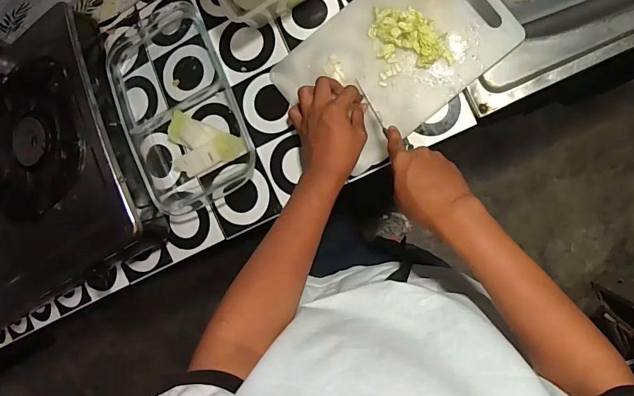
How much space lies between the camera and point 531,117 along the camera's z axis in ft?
4.225

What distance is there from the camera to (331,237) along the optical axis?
0.874 meters

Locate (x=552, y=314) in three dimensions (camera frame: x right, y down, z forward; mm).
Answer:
(201, 105, 324)

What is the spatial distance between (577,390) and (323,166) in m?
0.363

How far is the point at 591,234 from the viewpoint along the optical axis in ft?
4.253

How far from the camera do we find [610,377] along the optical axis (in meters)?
0.283

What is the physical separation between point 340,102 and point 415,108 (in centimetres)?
11.7

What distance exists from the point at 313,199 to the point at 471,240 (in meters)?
0.181

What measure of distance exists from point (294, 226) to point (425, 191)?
0.463 ft

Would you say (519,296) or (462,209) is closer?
(519,296)

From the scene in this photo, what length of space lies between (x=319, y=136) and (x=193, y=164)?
207 mm

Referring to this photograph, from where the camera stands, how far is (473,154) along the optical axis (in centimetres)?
132.7

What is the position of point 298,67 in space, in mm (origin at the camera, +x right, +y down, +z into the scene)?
(-29, -182, 587)

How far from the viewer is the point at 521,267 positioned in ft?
1.166

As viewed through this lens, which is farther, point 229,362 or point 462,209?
point 462,209

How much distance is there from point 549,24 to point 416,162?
13.83 inches

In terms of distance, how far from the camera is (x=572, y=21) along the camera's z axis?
1.763 ft

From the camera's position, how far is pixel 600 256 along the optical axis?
1.292 meters

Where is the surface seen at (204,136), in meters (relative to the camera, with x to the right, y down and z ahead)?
(-0.164, -0.086, 0.604)

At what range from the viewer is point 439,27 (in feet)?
1.765
